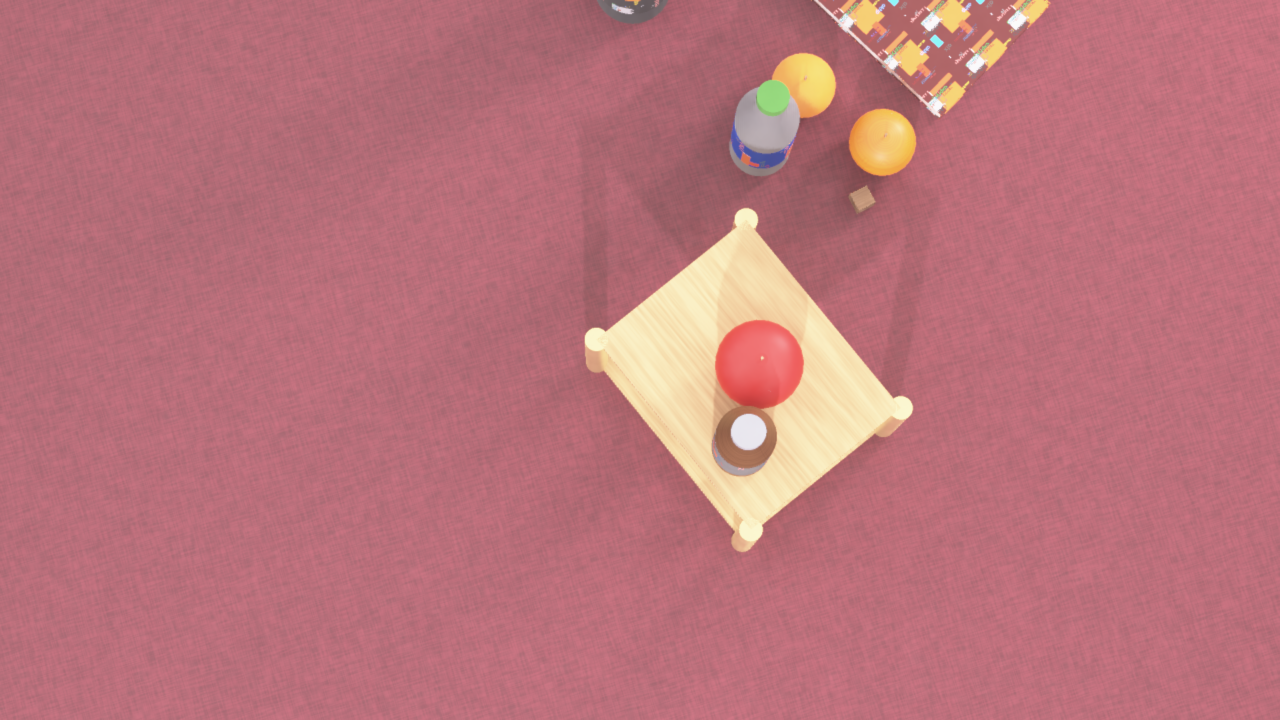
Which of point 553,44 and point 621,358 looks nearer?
point 621,358

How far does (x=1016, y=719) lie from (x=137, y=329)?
927mm

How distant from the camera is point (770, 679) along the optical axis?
2790 millimetres

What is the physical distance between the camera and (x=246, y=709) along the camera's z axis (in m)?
2.781

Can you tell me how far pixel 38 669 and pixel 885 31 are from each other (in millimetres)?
1024

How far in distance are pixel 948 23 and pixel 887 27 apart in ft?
0.197

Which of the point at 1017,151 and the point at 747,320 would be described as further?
the point at 1017,151

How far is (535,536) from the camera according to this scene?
2804 mm

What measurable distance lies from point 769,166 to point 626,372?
28.2 centimetres

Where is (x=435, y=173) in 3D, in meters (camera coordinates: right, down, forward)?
(-0.200, -0.182, 2.847)

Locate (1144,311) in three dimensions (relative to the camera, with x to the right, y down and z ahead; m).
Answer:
(0.492, -0.047, 2.838)

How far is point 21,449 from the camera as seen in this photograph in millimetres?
2809

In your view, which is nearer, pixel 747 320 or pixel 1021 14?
pixel 747 320

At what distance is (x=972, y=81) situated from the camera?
2.845 m

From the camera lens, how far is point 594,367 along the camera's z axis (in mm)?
2785

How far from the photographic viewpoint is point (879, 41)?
284.9 centimetres

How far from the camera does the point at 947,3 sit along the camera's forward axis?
285.5cm
